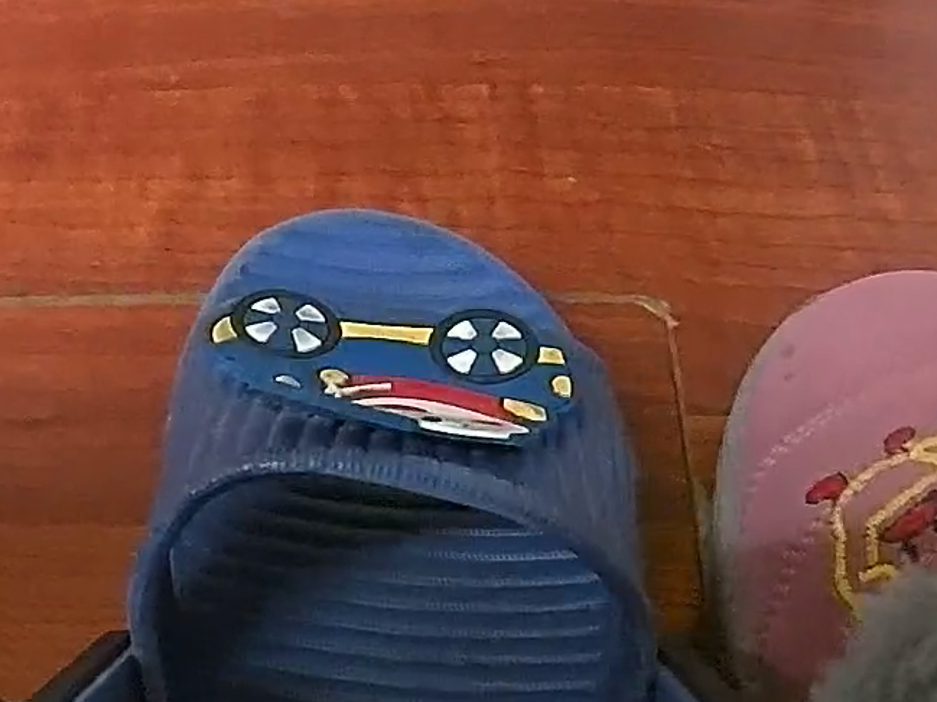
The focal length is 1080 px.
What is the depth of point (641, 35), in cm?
28.2
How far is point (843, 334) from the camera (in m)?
0.183
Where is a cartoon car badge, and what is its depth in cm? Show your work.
Pixel: (477, 376)
Edges: (227, 353), (573, 383)
Apparent size = sqrt((573 - 227)^2 + (383 - 353)^2) = 347 px
Actual size: about 4.5 cm
Depth = focal length * actual size / apparent size = 1080 * 4.5 / 347 = 14.0 cm
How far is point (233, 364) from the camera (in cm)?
13.4
